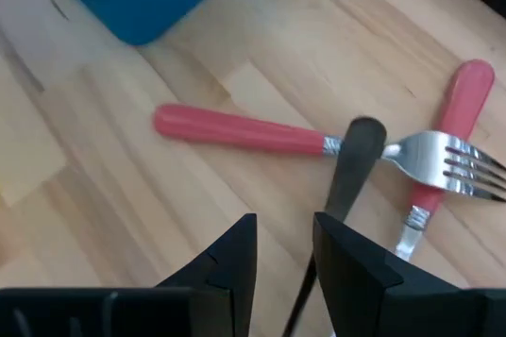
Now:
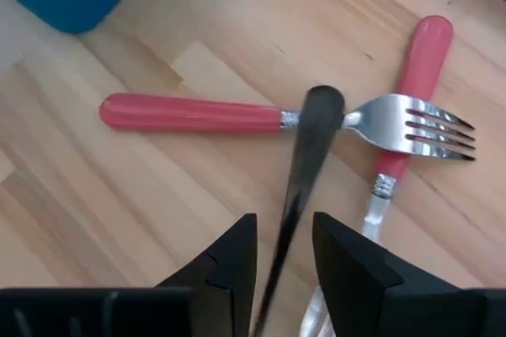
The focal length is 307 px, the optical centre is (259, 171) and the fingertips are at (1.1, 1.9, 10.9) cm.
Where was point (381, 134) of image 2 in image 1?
[419, 168]
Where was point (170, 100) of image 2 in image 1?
[218, 115]
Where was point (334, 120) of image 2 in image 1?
[374, 150]
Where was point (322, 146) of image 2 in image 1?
[361, 173]
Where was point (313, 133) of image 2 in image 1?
[353, 160]
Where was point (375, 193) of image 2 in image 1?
[408, 223]
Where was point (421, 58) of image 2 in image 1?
[461, 99]
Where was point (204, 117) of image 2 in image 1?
[250, 134]
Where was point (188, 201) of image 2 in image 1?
[227, 212]
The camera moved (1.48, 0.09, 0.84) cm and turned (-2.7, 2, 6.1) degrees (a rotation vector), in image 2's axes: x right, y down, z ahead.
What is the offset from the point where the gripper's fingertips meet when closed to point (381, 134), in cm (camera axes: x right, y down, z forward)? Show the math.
Match in image 1: (419, 168)
Lens distortion: small
With the camera's turn undone = (419, 168) rotated by (2.7, -2, -6.1) degrees = (404, 138)
Parallax in x = 404 - 381 = 23 px
Pixels from centre = 404 - 259 = 145 px
Depth = (focal length * move right - pixels from centre * move ahead) / parallax = (307 * 1.48 - 145 * 0.84) / 23 = (454.36 - 121.8) / 23 = 332.56 / 23 = 14.5 cm
Right of the camera = (x - centre x) * depth / focal length = (381 - 259) * 14.5 / 307 = 5.8 cm
Down from the camera = (y - centre y) * depth / focal length = (134 - 171) * 14.5 / 307 = -1.7 cm
Offset = (right, down, depth) - fingertips = (5.8, -1.7, 14.5) - (1.1, 1.9, 10.9) = (4.7, -3.6, 3.6) cm
Between the fingers? no
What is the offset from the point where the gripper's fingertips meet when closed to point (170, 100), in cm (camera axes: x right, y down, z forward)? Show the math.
Match in image 1: (218, 115)
Lens distortion: small
With the camera's turn undone = (218, 115) rotated by (2.7, -2, -6.1) degrees = (200, 105)
Parallax in x = 200 - 170 = 30 px
Pixels from centre = 200 - 259 = -59 px
Depth = (focal length * move right - pixels from centre * move ahead) / parallax = (307 * 1.48 - (-59) * 0.84) / 30 = (454.36 - (-49.56)) / 30 = 503.92 / 30 = 16.8 cm
Right of the camera = (x - centre x) * depth / focal length = (170 - 259) * 16.8 / 307 = -4.9 cm
Down from the camera = (y - centre y) * depth / focal length = (100 - 171) * 16.8 / 307 = -3.9 cm
Offset = (right, down, depth) - fingertips = (-4.9, -3.9, 16.8) - (1.1, 1.9, 10.9) = (-6.0, -5.8, 5.9) cm
Between the fingers? no
